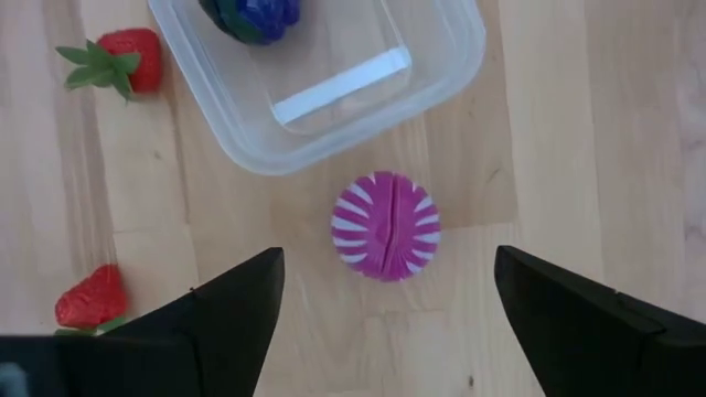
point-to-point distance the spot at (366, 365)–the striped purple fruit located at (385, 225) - 0.097 m
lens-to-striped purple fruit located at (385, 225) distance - 0.161 m
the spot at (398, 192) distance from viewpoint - 0.168 m
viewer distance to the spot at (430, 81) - 0.199 m
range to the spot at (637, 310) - 0.065 m
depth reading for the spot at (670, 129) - 0.199 m
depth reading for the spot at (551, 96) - 0.199 m
